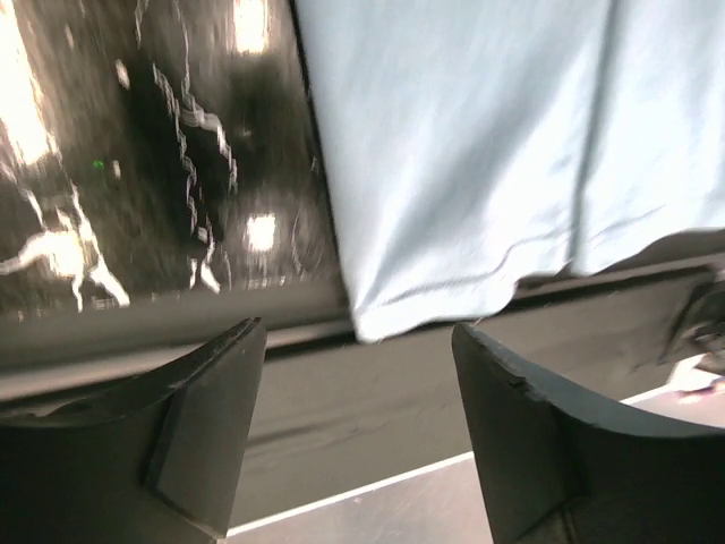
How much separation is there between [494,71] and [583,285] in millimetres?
162

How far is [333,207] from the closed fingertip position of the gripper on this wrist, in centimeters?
5.8

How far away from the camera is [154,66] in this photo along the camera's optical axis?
13.5 centimetres

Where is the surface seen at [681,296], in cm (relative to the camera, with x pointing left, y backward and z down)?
(-23.9, -32.9, 1.5)

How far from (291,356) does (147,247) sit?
8.5cm

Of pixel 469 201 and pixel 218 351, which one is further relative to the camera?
pixel 469 201

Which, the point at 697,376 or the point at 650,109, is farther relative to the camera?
the point at 697,376

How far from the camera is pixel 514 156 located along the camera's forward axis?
20.2 centimetres

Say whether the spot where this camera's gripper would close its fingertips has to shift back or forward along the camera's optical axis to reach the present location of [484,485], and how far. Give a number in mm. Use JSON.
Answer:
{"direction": "back", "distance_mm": 30}

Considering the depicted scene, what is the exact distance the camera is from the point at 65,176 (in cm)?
14.0

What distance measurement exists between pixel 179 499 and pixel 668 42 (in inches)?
10.47

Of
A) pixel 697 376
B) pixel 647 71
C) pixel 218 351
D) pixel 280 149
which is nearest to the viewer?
pixel 218 351

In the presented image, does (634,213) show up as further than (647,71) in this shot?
Yes

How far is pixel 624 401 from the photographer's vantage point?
377 mm

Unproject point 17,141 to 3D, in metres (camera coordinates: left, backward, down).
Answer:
(0.104, -0.131, -0.041)

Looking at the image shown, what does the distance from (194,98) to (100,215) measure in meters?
0.05

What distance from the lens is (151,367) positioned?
0.616ft

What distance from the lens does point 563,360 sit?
30.6 centimetres

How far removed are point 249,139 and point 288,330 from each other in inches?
3.50

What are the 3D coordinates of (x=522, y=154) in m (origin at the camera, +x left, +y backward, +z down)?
(-0.073, -0.203, -0.056)

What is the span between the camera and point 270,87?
0.494 feet

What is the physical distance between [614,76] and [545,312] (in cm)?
13.5

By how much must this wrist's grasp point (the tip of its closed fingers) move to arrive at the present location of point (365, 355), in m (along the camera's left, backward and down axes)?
(-0.002, -0.082, 0.022)

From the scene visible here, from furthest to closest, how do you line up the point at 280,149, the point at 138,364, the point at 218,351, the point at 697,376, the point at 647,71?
the point at 697,376
the point at 647,71
the point at 138,364
the point at 280,149
the point at 218,351

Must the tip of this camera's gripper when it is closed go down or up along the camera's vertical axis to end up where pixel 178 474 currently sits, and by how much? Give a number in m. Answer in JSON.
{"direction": "down", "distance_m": 0.019}

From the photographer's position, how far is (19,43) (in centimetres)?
12.1

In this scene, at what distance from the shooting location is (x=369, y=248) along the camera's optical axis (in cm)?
19.2
